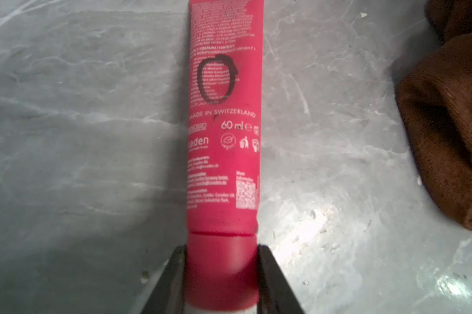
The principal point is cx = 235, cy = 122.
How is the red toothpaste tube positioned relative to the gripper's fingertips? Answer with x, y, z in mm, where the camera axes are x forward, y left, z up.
(24, 0, 104)
